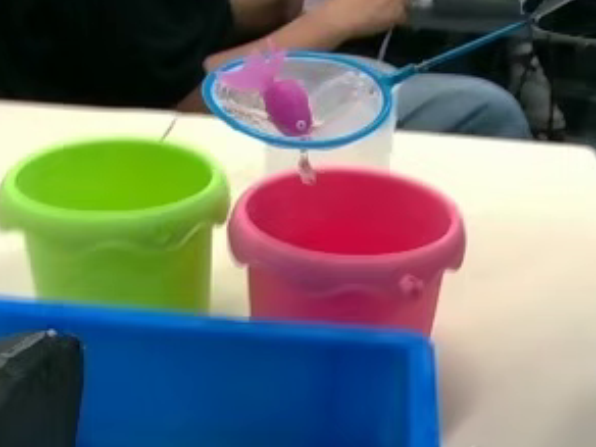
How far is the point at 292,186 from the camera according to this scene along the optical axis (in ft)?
1.418

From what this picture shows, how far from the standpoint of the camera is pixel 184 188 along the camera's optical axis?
0.458m

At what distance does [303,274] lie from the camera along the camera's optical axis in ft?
1.168

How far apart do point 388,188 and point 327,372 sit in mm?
137

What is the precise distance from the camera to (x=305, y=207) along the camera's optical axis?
0.437 m

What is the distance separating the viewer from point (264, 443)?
1.091ft

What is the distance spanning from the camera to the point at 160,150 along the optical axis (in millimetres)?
462

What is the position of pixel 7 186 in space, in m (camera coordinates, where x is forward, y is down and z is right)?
(0.411, -0.018, -0.146)

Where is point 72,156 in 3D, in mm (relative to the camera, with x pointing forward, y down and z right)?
(462, -37, -127)

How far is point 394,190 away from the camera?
425mm

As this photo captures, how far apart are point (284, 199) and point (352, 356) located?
0.135 metres

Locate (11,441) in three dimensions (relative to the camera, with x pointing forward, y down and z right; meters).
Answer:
(0.071, 0.020, -0.026)

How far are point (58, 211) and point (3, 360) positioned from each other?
0.327 m

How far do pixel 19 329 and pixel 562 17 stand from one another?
0.852ft

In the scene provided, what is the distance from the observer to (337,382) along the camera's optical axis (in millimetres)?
320

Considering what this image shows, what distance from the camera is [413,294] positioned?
0.353m
